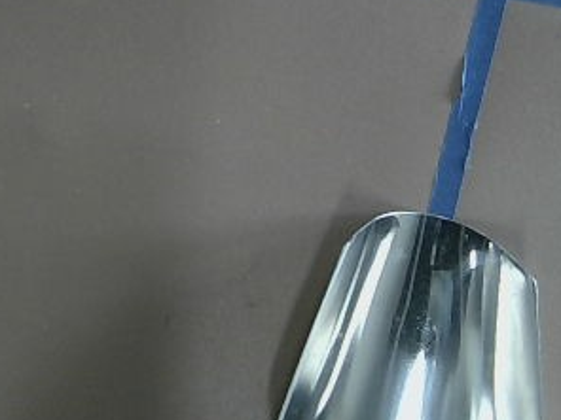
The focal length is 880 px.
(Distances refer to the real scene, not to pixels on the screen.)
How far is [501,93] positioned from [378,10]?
0.06 meters

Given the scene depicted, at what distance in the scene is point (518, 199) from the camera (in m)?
0.34

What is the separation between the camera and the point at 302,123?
333 mm

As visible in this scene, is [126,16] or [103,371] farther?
[103,371]

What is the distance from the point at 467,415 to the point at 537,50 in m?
0.14

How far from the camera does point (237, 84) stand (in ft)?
1.08

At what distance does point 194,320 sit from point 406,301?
0.08 meters

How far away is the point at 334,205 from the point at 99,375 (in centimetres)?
11.4

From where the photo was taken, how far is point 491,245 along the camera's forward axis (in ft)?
1.10

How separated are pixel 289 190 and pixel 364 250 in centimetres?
3.6

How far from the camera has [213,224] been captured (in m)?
0.34

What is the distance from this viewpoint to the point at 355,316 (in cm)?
33.1

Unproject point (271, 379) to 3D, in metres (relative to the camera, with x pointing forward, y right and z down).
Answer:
(0.349, -0.004, 0.066)

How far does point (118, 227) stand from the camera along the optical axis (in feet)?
1.11

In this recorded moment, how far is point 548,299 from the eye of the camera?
0.35m

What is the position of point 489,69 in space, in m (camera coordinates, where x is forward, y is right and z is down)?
(0.332, 0.077, -0.053)

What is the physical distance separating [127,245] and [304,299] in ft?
0.23

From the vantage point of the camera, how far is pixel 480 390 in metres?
0.33

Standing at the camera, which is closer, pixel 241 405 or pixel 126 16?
pixel 126 16

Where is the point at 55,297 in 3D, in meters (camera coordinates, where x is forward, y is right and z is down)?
(0.341, -0.088, 0.035)
